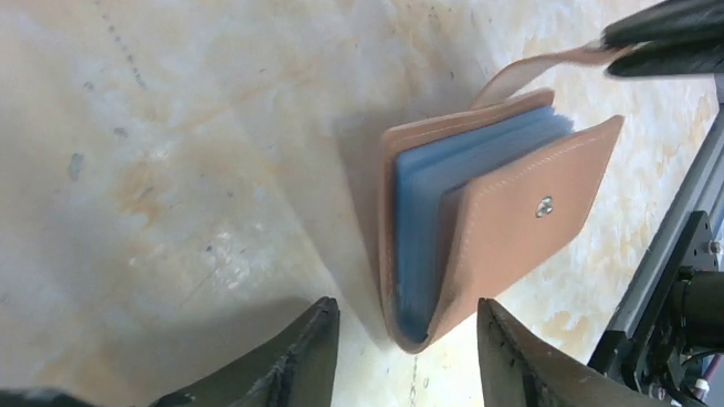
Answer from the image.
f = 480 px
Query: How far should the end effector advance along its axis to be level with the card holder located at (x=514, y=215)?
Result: 0.025 m
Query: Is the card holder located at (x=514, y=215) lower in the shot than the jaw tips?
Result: no
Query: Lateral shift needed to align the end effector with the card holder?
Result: 0.034 m right
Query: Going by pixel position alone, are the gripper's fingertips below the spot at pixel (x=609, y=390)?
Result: no
